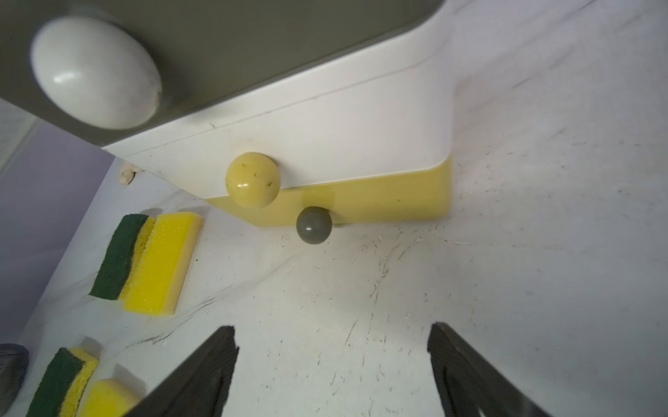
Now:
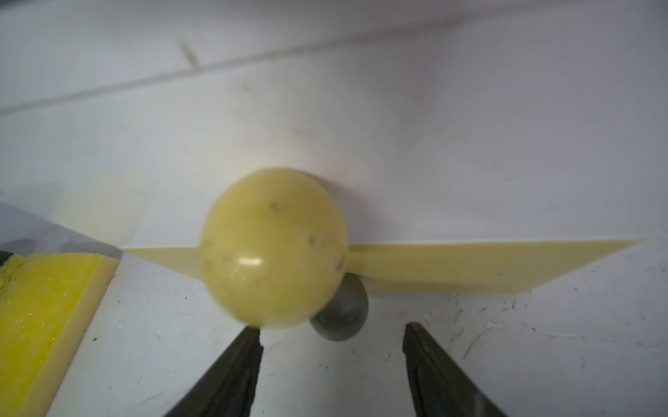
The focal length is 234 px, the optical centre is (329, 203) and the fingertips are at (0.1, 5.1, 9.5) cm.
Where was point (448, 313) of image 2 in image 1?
[393, 234]
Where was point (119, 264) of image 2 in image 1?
[204, 219]
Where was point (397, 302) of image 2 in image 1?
[362, 229]
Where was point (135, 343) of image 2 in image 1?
[217, 261]
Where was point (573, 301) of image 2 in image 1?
[476, 222]
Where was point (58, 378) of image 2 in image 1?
[182, 280]
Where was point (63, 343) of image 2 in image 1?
[181, 262]
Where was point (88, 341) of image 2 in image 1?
[193, 261]
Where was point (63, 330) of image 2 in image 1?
[180, 255]
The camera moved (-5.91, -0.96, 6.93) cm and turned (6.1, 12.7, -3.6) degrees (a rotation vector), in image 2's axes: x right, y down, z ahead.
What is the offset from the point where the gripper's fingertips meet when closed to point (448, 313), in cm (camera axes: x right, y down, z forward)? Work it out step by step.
Match in image 1: (393, 234)
Lens distortion: small
Corrected for the turn = (393, 234) rotated by (-6.1, -12.7, 3.6) degrees = (338, 261)
Disparity in x = 338 - 448 = -110 px
Pixels from centre = 338 - 329 = 9 px
Depth = (focal length × move right - pixels from centre × move ahead) / disparity = (234 × (-5.91) - 9 × 6.93) / (-110) = (-1382.94 - 62.37) / (-110) = -1445.31 / (-110) = 13.1 cm
Right of the camera ≈ 6.6 cm
Down from the camera ≈ 5.8 cm
From the fingertips = (right, down, depth) - fingertips = (6.6, 5.8, 13.1) - (0.1, 5.1, 9.5) = (6.5, 0.7, 3.6) cm
Is that point where the fingertips would close? no
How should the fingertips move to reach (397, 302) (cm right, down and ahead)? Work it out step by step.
Match in image 1: (362, 229)
Lens distortion: small
Corrected for the turn = (362, 229) rotated by (-6.1, -12.7, 3.6) degrees = (307, 255)
Disparity in x = 307 - 397 = -90 px
Pixels from centre = 307 - 329 = -22 px
Depth = (focal length × move right - pixels from centre × move ahead) / disparity = (234 × (-5.91) - (-22) × 6.93) / (-90) = (-1382.94 - (-152.46)) / (-90) = -1230.48 / (-90) = 13.7 cm
Right of the camera ≈ 3.9 cm
Down from the camera ≈ 5.4 cm
From the fingertips = (right, down, depth) - fingertips = (3.9, 5.4, 13.7) - (0.1, 5.1, 9.5) = (3.8, 0.3, 4.2) cm
Is that point where the fingertips would close? no
